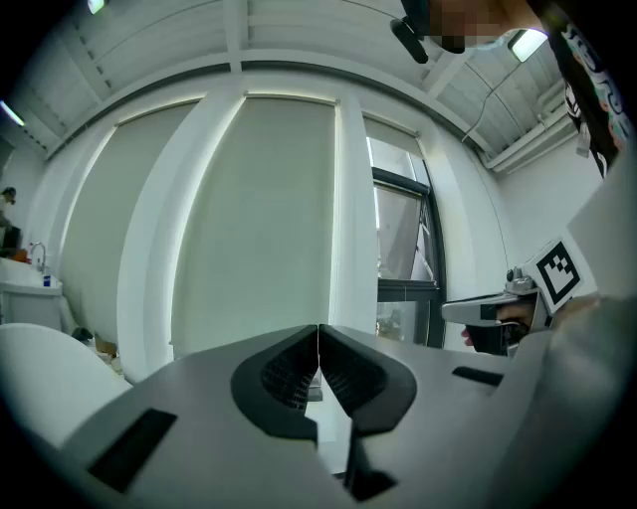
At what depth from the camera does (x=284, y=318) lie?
0.679 meters

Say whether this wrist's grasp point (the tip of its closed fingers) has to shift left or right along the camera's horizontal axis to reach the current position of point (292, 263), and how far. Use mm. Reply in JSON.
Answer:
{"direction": "left", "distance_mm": 141}

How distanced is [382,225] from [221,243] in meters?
1.172

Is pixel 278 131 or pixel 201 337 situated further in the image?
pixel 278 131

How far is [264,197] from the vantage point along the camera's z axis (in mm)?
772

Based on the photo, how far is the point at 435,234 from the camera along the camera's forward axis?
113.8cm

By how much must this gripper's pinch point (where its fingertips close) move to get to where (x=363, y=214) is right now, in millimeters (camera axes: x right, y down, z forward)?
(188, -226, 523)

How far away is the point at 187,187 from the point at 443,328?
2.028 meters

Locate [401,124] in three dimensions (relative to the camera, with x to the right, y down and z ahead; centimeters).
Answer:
(89.4, -140.1, 120.9)

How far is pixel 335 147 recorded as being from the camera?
3.034ft

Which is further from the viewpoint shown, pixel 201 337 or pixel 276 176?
pixel 276 176

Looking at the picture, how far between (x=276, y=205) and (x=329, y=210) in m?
0.296

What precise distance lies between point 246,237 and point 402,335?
1409 mm

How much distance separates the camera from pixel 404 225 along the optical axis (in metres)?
1.252

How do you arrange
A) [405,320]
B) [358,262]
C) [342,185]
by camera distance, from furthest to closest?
[405,320], [342,185], [358,262]

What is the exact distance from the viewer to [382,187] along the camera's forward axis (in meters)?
1.216

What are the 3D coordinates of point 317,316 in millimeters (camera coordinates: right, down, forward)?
(-10, 312, 707)

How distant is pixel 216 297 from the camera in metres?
0.642

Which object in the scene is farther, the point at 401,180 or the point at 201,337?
the point at 401,180

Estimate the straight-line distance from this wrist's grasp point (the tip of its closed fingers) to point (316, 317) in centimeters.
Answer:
65.1

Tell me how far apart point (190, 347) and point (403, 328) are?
1.517 m

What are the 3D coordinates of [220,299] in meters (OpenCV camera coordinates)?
(-0.483, 0.228, 0.644)

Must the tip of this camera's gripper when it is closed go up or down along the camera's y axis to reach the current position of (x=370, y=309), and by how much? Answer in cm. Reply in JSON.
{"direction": "down", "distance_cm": 16.6}

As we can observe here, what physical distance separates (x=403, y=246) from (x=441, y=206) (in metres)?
0.521

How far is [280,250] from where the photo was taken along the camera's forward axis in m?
0.735

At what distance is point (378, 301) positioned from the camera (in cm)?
86.4

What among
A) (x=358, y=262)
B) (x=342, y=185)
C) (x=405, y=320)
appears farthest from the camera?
(x=405, y=320)
